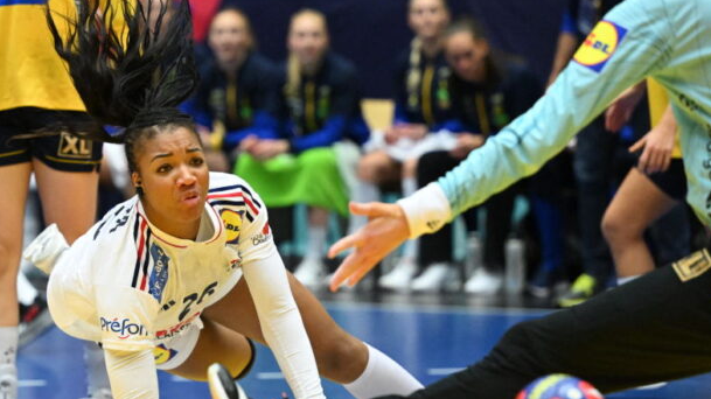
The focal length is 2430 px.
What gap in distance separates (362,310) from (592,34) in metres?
8.98

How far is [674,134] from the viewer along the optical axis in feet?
29.6

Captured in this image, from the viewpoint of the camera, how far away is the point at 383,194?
16859mm

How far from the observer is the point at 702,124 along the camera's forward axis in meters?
6.00

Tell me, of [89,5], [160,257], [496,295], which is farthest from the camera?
[496,295]

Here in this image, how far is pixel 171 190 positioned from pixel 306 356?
0.70 meters

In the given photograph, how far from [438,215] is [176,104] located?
1836 mm

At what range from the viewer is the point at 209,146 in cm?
1713

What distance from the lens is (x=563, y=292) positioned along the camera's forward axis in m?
15.9

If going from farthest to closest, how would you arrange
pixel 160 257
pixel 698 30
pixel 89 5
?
pixel 89 5 > pixel 160 257 > pixel 698 30

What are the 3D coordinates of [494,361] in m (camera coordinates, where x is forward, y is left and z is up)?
(5.87, -0.34, -0.39)

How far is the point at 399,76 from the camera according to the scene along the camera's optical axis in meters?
16.8

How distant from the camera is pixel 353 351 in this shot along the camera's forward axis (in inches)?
294

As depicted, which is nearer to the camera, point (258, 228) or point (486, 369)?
point (486, 369)

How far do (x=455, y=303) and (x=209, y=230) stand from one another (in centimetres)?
848

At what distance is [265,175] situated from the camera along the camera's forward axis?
1702cm

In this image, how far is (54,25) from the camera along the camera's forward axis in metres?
7.72

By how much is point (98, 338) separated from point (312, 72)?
953 centimetres

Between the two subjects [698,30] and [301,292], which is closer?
[698,30]

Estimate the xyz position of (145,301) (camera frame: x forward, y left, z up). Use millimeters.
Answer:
(6782, 587, -285)

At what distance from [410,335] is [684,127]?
6.95 metres

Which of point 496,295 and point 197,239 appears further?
point 496,295

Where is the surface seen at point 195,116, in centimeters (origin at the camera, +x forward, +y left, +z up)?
(1753, 115, 60)
